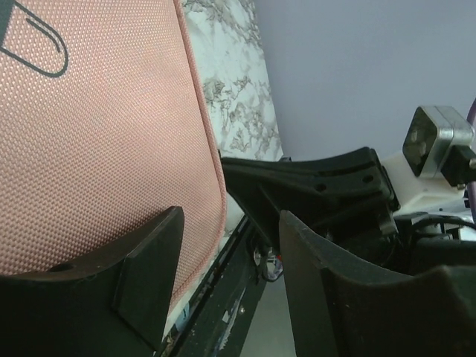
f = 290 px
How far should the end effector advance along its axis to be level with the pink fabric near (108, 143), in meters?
0.008 meters
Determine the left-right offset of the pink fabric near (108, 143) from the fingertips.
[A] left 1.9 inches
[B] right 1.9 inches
[A] left 1.9 inches
